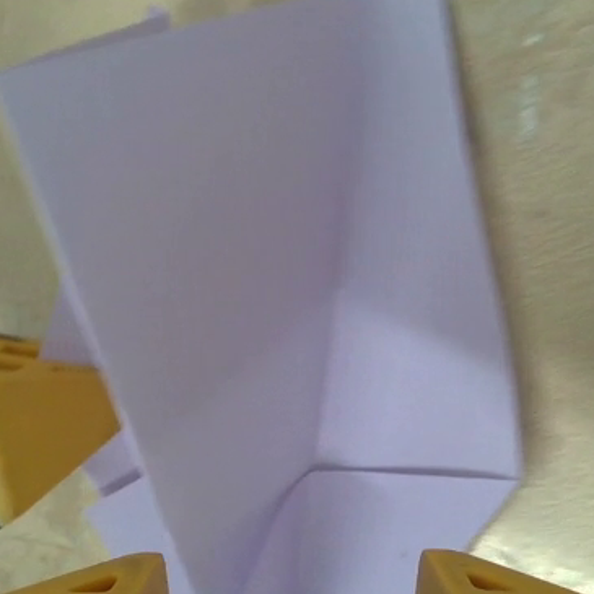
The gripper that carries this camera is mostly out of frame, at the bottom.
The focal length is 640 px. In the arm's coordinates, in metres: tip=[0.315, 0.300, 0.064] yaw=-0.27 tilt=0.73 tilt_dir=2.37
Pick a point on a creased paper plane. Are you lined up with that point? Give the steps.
Creased paper plane: pixel (262, 288)
Spot straight below the gripper: (451, 482)
Gap right in the picture ≈ -0.032 m
Gap up in the picture ≈ 0.041 m
Picture right, in the arm's axes = (cos(yaw), sin(yaw)) = (cos(-0.27), sin(-0.27)) = (0.964, -0.267)
Picture up, in the arm's axes = (-sin(yaw), cos(yaw)) = (0.267, 0.964)
Move = gap right · picture right + gap up · picture up = -0.032 · (0.964, -0.267) + 0.041 · (0.267, 0.964) = (-0.020, 0.048) m
Goal = tip + move = (0.315, 0.300) + (-0.020, 0.048) = (0.295, 0.348) m
Length of the move = √((-0.020)² + 0.048²) = 0.052 m
Lined up (within 0.02 m)? 0.052 ≥ 0.02, so no
